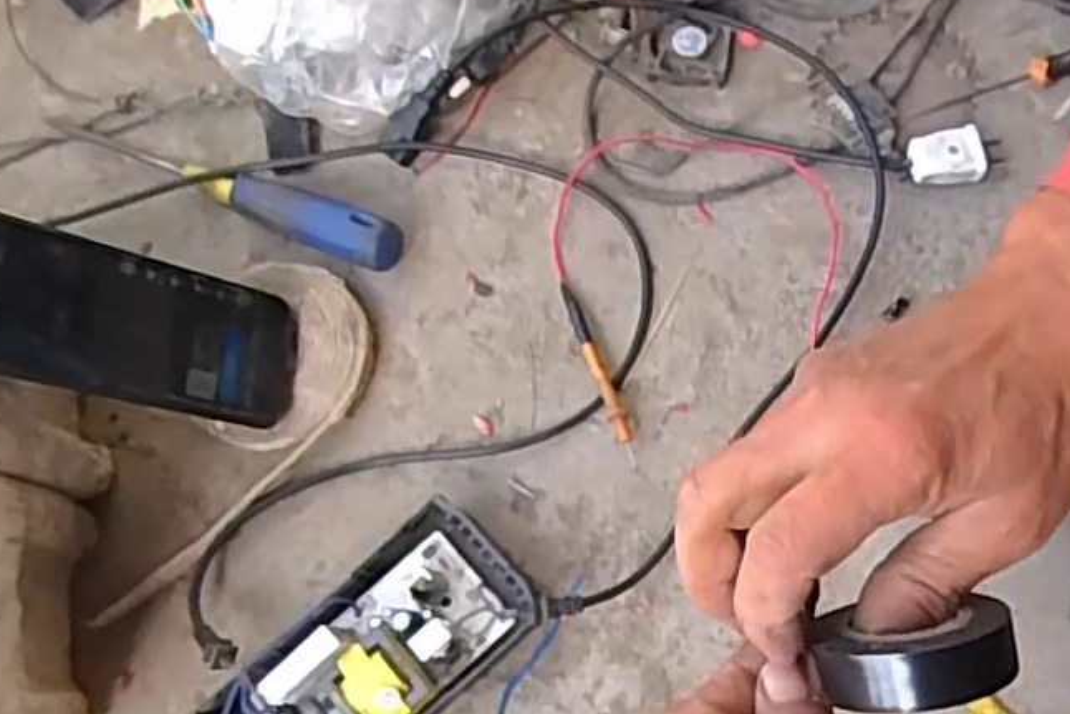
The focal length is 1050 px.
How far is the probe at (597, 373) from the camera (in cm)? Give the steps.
Endpoints: (563, 282), (631, 446)
Real size ~ 10.1 cm
Apparent size = sqrt((631 - 563)**2 + (446 - 282)**2) = 178 px
Distance from the camera = focal length * real size / apparent size = 1050 * 10.1 / 178 = 59.6 cm
